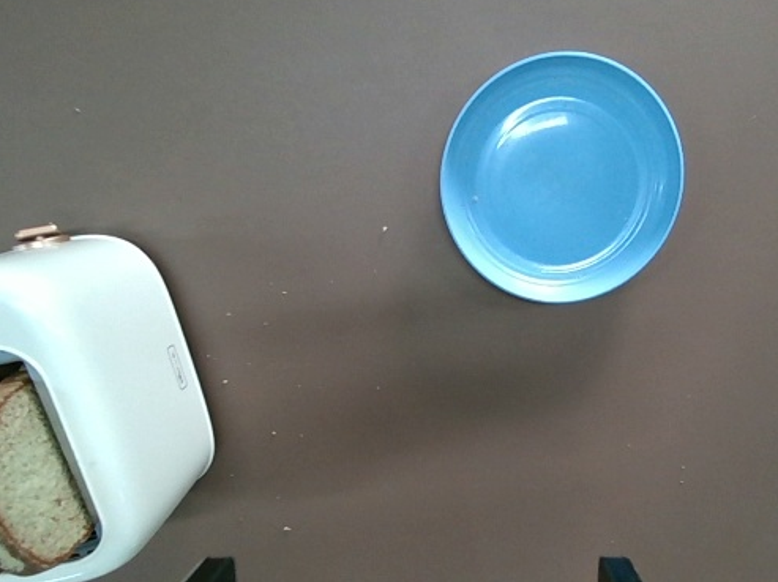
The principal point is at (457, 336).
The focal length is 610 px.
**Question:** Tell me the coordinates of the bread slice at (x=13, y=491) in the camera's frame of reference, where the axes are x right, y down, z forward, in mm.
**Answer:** (-253, 88, 345)

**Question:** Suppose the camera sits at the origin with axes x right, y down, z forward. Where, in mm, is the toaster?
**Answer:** (-245, -17, 389)

